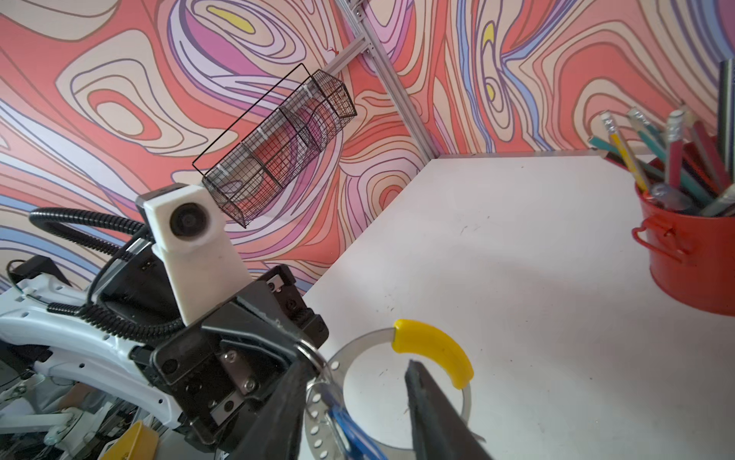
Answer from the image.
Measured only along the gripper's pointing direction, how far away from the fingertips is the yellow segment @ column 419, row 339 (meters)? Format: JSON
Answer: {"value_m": 0.03}
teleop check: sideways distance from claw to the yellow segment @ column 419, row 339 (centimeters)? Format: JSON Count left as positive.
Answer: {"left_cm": -3}
